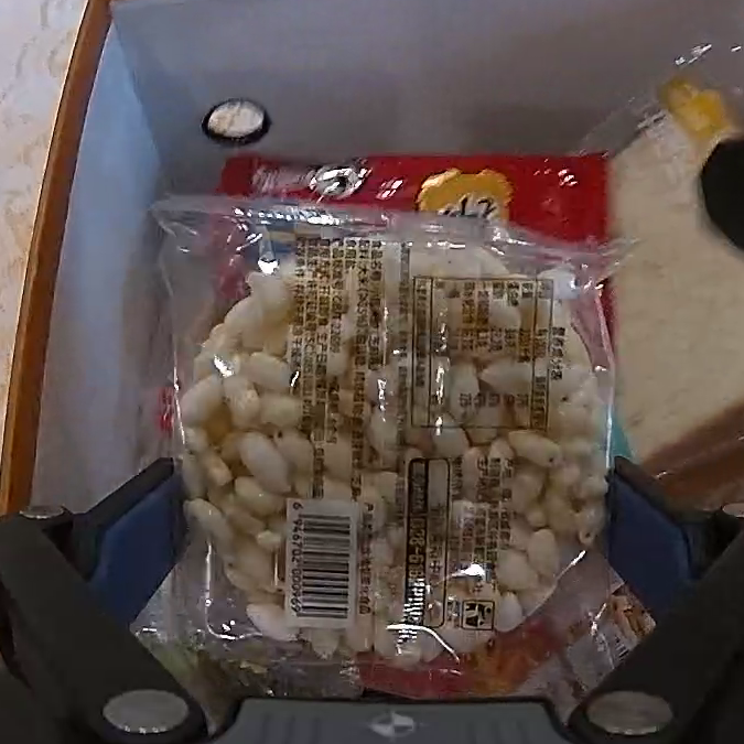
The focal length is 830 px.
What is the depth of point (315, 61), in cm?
25.5
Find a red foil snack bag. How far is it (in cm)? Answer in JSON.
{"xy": [530, 192], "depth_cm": 24.0}
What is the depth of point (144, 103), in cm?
26.1
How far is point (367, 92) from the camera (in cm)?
26.9
